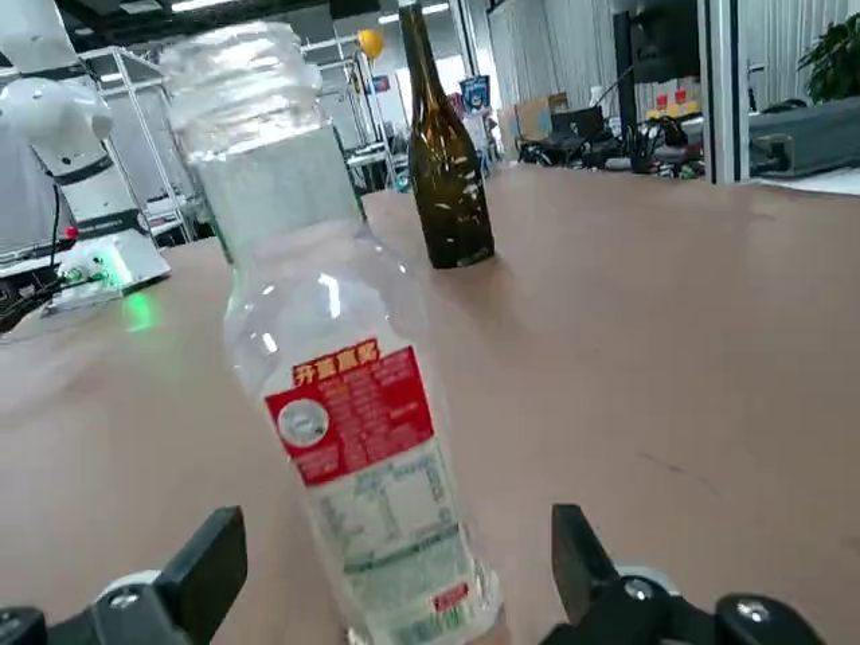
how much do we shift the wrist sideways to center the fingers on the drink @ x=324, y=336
Roughly 1.7 centimeters to the left.
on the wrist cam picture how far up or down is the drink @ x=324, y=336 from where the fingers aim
Just 5.5 centimeters up.
